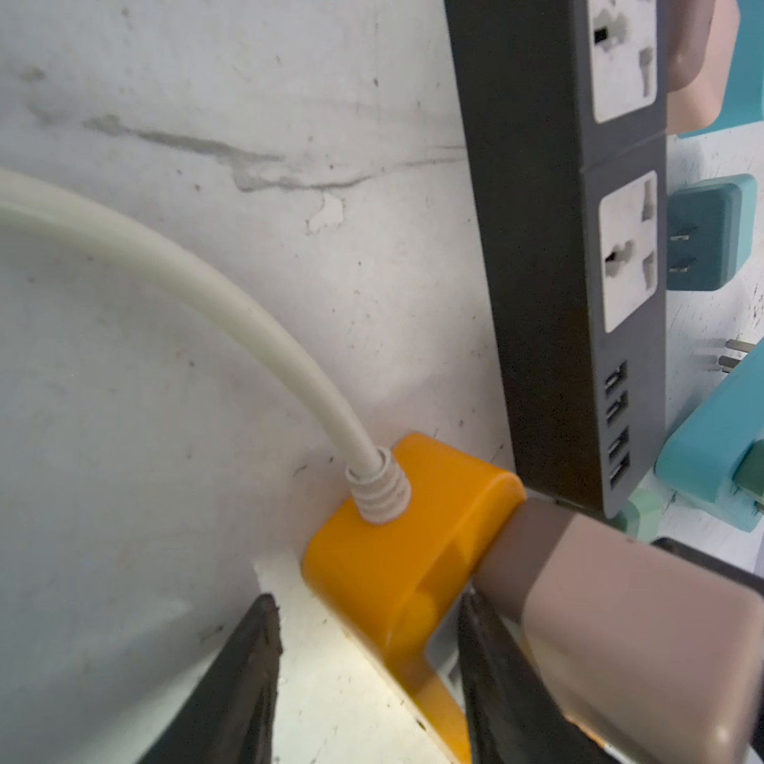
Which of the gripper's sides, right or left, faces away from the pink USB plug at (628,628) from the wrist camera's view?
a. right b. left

b

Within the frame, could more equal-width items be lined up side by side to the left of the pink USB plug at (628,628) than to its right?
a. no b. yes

b

